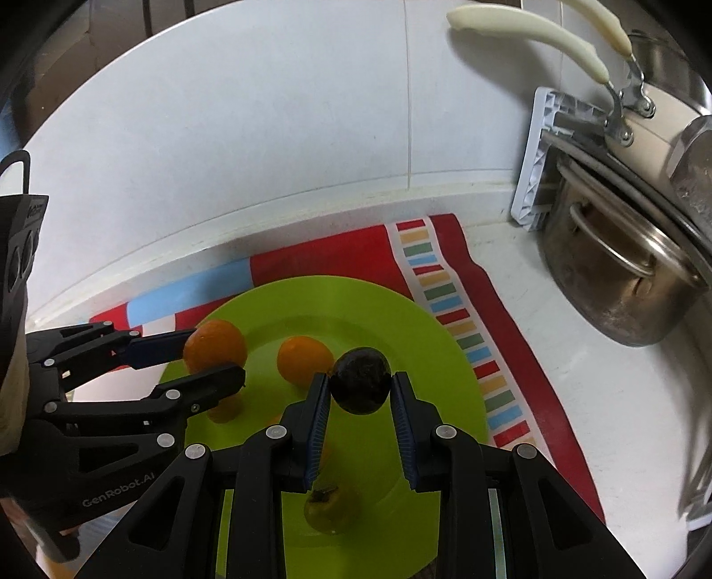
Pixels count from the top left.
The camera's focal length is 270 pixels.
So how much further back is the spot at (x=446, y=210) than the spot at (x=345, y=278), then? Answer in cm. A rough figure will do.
4 centimetres

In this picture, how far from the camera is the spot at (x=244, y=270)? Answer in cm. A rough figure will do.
23 centimetres

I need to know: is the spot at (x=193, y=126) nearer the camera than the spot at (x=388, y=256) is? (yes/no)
yes

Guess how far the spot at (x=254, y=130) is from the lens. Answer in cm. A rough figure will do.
17 centimetres

